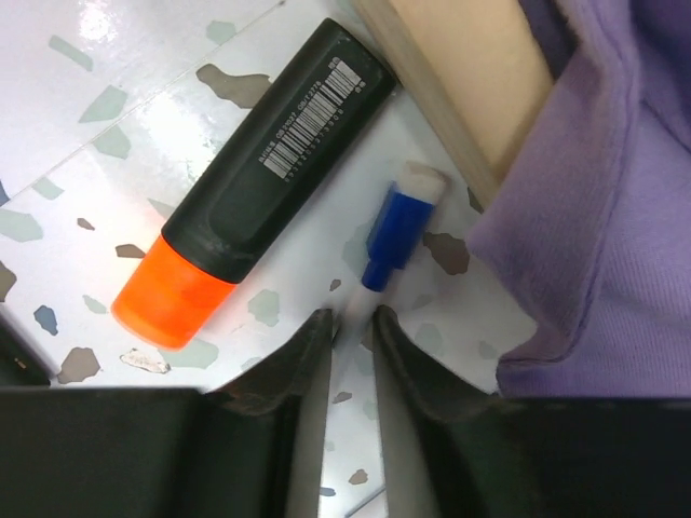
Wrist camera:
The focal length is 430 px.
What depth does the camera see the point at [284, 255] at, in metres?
0.139 metres.
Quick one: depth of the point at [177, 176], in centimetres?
12.4 centimetres.
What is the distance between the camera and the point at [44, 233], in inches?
5.1 inches.
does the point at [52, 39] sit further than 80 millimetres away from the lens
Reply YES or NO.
YES.
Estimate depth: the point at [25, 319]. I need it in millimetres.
143 millimetres.
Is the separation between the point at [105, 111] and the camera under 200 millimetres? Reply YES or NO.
YES.
